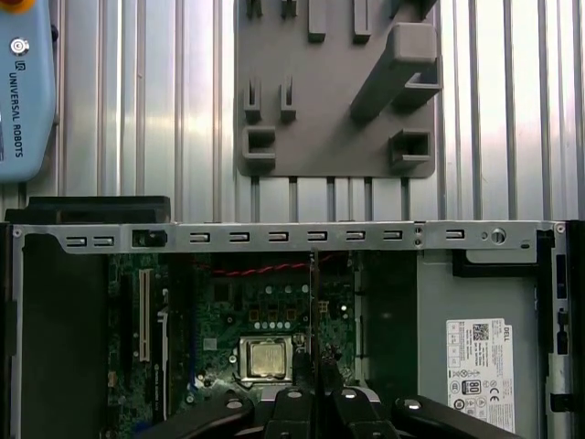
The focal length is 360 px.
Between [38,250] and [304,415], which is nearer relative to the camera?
[304,415]

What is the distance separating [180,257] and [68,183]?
155 mm

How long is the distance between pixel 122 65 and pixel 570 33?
0.489 m

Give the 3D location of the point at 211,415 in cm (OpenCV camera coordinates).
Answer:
(-2.2, 5.3, 10.0)

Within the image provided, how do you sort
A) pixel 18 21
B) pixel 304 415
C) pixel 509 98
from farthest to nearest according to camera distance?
pixel 509 98, pixel 18 21, pixel 304 415

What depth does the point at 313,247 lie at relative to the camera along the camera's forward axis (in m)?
0.207

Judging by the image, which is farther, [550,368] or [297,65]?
[297,65]

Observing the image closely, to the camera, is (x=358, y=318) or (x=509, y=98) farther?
(x=509, y=98)

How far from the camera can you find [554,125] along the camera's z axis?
394 millimetres

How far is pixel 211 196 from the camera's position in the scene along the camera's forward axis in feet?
1.217

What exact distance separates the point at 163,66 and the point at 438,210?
0.326 meters

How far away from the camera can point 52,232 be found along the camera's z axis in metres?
0.199

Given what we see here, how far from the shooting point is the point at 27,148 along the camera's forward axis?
0.332 metres

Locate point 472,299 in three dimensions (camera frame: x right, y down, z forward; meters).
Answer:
(0.113, 0.047, 0.225)

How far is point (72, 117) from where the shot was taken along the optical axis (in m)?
0.364

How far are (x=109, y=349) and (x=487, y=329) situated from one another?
0.329 metres

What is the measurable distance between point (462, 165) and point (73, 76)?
41.7 cm

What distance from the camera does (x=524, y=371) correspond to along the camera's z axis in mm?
225

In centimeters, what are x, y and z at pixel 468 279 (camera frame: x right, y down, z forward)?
(11.1, 3.4, 22.5)

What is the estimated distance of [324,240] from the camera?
20.7cm

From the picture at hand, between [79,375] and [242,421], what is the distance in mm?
262

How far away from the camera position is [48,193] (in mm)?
360

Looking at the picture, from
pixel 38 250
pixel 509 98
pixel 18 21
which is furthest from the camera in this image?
pixel 509 98
